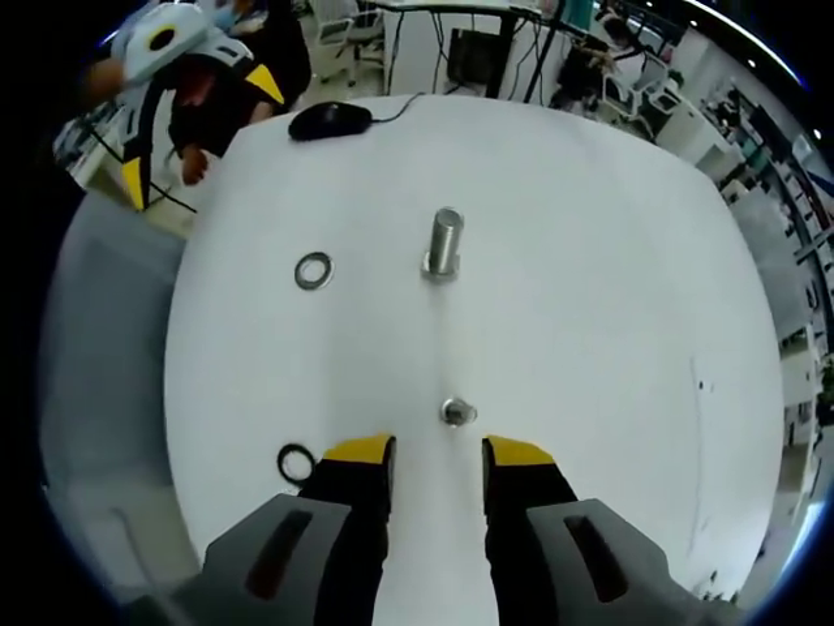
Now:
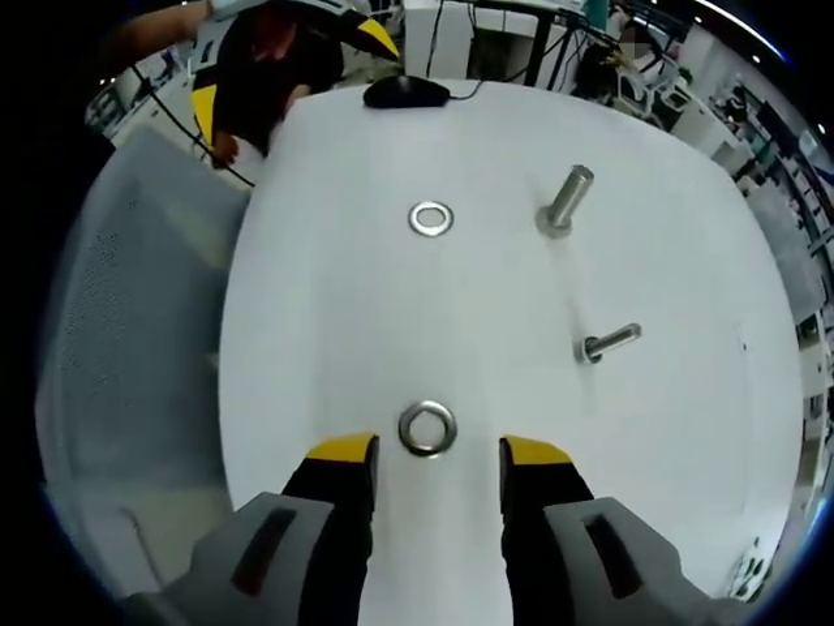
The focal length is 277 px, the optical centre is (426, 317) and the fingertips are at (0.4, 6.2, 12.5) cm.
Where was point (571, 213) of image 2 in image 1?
[451, 260]
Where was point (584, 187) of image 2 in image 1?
[455, 234]
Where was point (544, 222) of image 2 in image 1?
[426, 268]
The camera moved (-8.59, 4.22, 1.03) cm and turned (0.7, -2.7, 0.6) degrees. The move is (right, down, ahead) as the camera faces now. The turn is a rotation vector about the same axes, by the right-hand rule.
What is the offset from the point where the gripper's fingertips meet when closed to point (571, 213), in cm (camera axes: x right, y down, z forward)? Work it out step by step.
Same point in image 1: (451, 260)
Lens distortion: too large to triangulate
Depth ≈ 18.2 cm
Right of the camera ≈ 11.2 cm
Down from the camera ≈ -8.1 cm
Offset = (right, down, depth) - fingertips = (11.2, -8.1, 18.2) - (0.4, 6.2, 12.5) = (10.8, -14.3, 5.7) cm
If I closed now, would that point be between the fingertips? no
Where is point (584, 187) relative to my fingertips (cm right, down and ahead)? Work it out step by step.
Same point in image 1: (455, 234)
Lens distortion: too large to triangulate
Depth ≈ 15.4 cm
Right of the camera ≈ 11.0 cm
Down from the camera ≈ -9.1 cm
Offset = (right, down, depth) - fingertips = (11.0, -9.1, 15.4) - (0.4, 6.2, 12.5) = (10.6, -15.3, 2.9) cm
If I closed now, would that point be between the fingertips? no
